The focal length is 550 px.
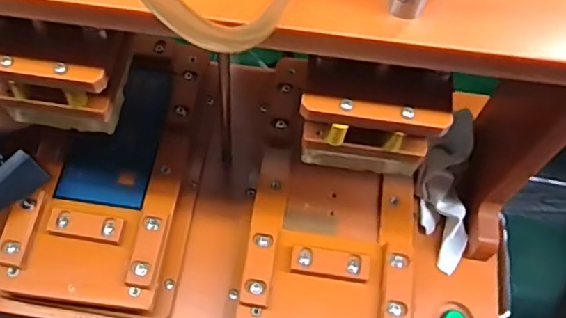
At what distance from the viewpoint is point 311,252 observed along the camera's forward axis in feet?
1.30

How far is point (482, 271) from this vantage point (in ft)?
1.44

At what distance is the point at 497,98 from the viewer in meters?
0.45

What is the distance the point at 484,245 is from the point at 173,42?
30.3 centimetres

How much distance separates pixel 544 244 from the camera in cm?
58.3

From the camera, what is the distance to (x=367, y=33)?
0.799 feet

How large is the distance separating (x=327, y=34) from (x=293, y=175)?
20.9 cm

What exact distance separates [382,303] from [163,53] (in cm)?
27.4

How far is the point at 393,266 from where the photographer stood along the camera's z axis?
39.9 centimetres

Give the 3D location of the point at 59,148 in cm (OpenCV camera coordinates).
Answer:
(-18.1, -0.9, 43.5)

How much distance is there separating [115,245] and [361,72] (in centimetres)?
22.2

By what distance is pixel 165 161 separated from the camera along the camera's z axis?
434 millimetres

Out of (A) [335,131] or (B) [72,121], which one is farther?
(B) [72,121]

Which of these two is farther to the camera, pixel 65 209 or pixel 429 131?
pixel 65 209

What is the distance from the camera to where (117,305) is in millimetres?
381

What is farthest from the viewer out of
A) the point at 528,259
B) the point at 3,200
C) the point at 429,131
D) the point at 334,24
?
the point at 528,259

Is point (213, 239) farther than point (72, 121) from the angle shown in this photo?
Yes

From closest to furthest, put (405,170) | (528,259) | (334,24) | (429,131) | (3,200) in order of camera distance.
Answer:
(334,24)
(429,131)
(405,170)
(3,200)
(528,259)

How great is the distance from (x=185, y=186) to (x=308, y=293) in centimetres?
13.2

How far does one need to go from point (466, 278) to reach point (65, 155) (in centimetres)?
33.0

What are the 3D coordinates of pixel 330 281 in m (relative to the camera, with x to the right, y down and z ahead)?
(0.033, 0.087, 0.393)

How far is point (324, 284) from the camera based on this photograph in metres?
0.39

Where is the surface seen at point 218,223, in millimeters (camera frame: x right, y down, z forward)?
(-56, 56, 473)
